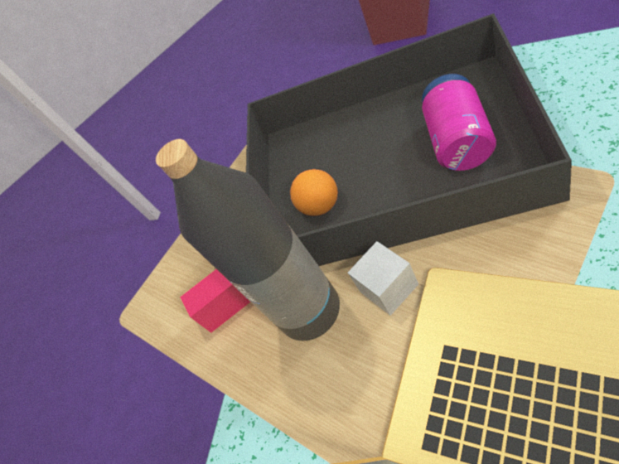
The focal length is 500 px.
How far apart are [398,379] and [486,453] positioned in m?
0.117

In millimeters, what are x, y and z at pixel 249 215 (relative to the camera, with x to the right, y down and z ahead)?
(-54, -15, 449)

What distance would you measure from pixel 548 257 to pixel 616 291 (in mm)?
79

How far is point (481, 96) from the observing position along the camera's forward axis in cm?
73.7

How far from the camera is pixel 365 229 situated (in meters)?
0.619

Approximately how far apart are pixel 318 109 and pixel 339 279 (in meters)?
0.325

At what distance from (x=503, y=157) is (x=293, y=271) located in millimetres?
339

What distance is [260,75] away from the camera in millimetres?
2500

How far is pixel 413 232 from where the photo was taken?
631 mm

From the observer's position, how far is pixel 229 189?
440mm

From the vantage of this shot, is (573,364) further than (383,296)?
No

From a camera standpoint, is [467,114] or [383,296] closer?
[383,296]

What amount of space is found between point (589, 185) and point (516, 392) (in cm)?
27.4

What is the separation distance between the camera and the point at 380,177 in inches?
28.48

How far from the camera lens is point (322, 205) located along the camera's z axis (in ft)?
2.254

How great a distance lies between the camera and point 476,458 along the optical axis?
47.5 centimetres

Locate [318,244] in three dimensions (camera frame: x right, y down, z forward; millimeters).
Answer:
(12, 15, 639)

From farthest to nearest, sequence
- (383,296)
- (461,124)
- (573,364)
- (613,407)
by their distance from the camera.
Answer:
(461,124)
(383,296)
(573,364)
(613,407)

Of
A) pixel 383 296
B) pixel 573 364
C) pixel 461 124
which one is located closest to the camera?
pixel 573 364

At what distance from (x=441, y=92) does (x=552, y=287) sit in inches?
11.53

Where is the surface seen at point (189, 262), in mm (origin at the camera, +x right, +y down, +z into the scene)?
(-188, 47, 778)

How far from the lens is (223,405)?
621 mm
